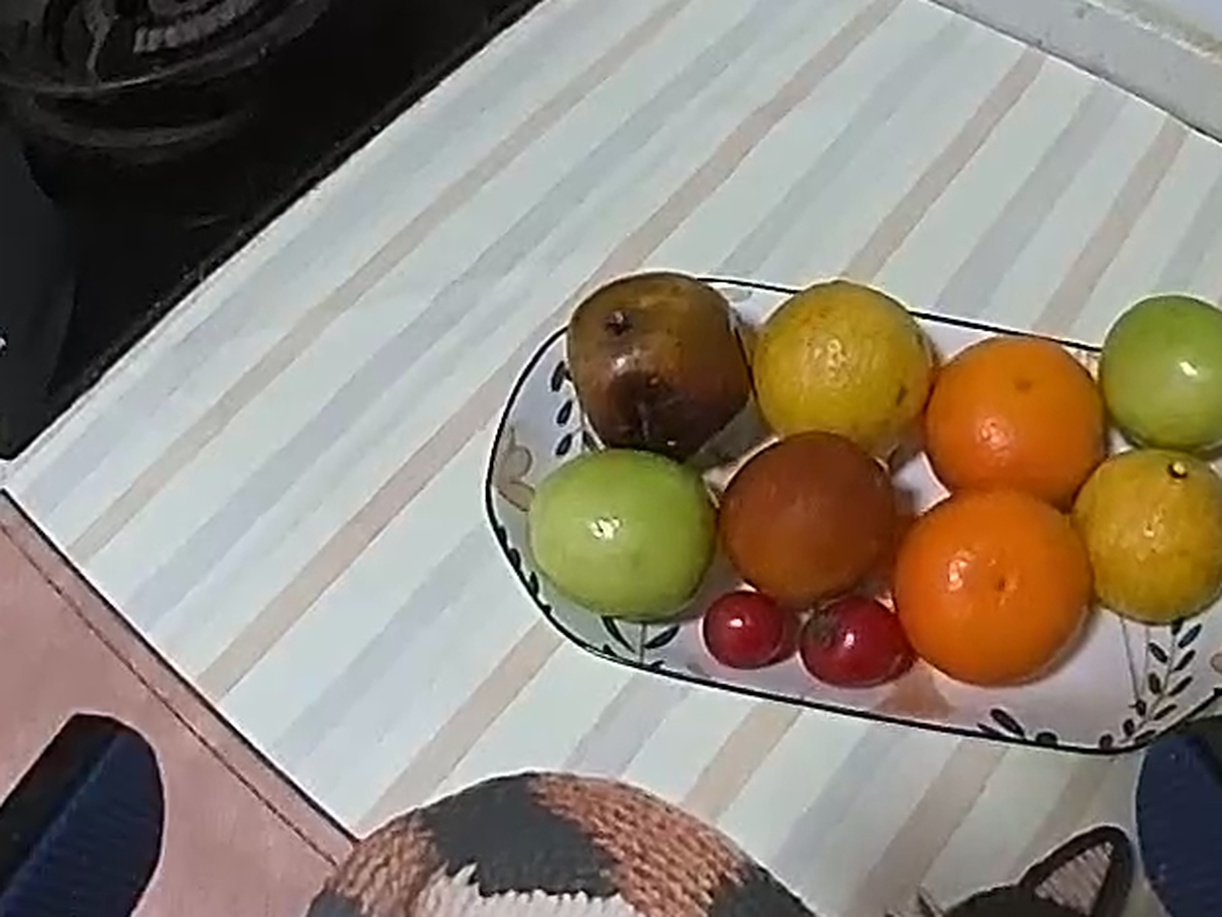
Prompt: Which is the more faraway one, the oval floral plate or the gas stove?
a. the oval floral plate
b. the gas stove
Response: b

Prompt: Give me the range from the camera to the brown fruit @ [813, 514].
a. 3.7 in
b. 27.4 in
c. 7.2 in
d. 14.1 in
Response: d

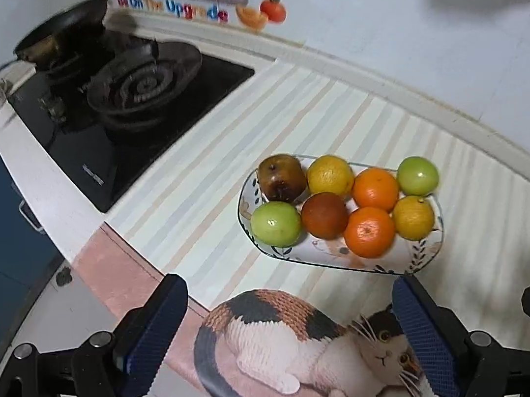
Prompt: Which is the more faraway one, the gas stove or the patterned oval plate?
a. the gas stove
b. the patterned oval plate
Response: a

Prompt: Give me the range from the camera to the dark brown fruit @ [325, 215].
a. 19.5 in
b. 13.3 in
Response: b

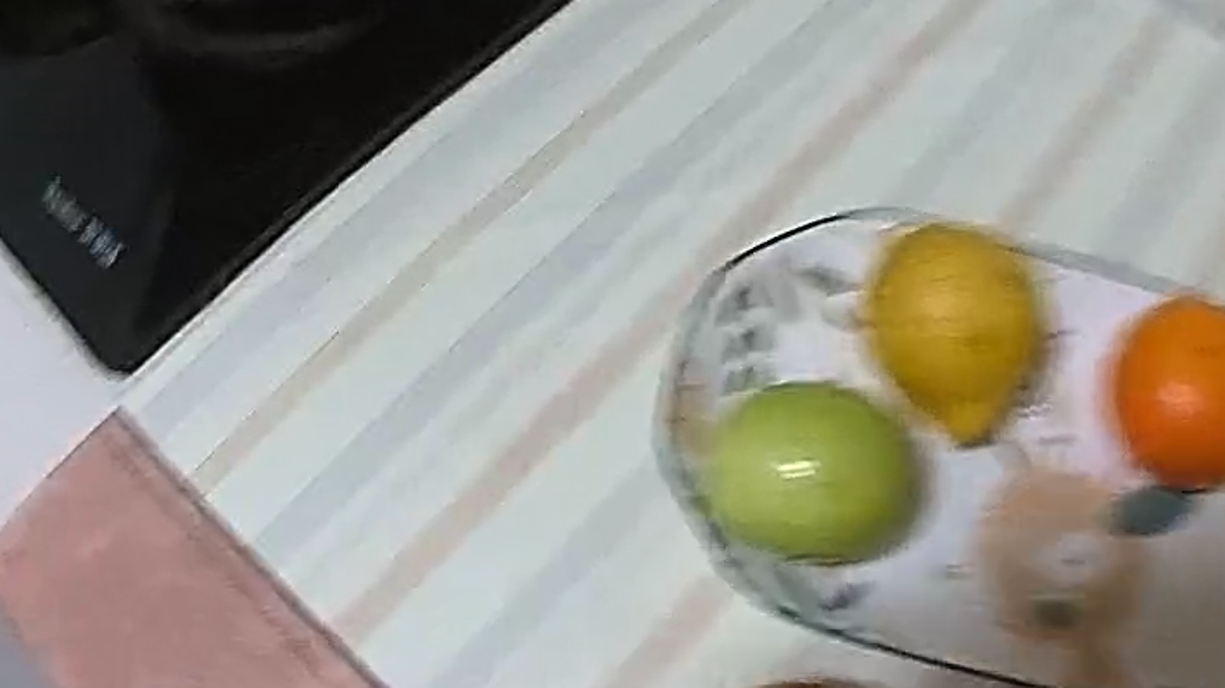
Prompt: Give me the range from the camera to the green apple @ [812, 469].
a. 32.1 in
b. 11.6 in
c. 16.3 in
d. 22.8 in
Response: b

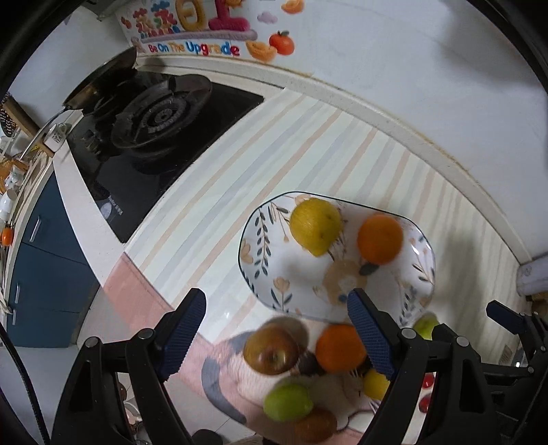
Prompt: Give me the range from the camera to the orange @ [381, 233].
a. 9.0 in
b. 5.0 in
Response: a

